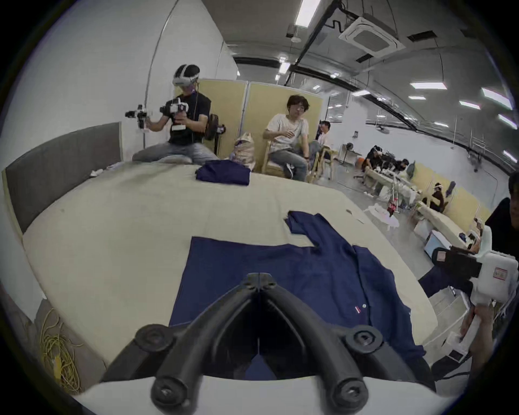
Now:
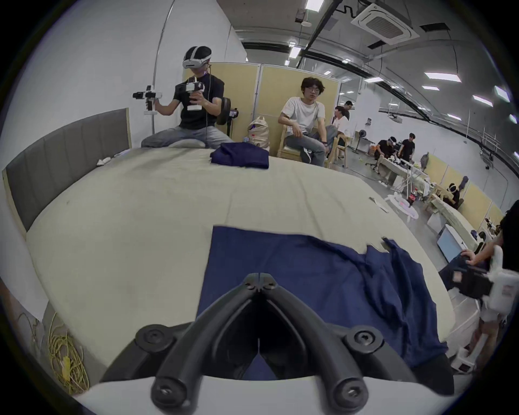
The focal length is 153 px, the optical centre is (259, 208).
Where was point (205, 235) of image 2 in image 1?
[184, 245]
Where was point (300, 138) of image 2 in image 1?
[283, 154]
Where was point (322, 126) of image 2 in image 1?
[305, 142]
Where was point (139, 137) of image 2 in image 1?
[130, 151]
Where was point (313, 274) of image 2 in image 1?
[278, 280]
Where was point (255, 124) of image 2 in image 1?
[241, 140]
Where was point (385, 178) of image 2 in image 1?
[372, 189]
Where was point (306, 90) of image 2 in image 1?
[291, 107]
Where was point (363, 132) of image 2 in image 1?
[350, 145]
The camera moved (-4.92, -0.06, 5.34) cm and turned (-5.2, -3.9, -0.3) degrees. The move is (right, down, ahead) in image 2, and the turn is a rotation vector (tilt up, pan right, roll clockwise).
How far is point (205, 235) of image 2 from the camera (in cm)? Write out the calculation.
In image 1: (184, 245)
Lens distortion: too large to triangulate
Estimated depth ≈ 36.9 cm
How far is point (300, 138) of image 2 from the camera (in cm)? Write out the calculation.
In image 1: (283, 154)
Lens distortion: too large to triangulate
Estimated depth ≈ 137.7 cm
